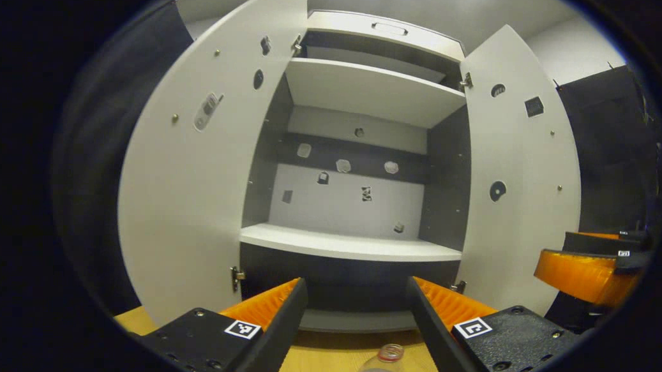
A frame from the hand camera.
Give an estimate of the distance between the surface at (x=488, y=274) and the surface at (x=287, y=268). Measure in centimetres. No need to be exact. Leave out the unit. 57
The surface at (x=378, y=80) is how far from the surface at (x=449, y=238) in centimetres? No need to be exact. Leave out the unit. 50
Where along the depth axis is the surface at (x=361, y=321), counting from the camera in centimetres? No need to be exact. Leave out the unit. 41
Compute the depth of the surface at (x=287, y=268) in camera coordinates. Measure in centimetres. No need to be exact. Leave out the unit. 61
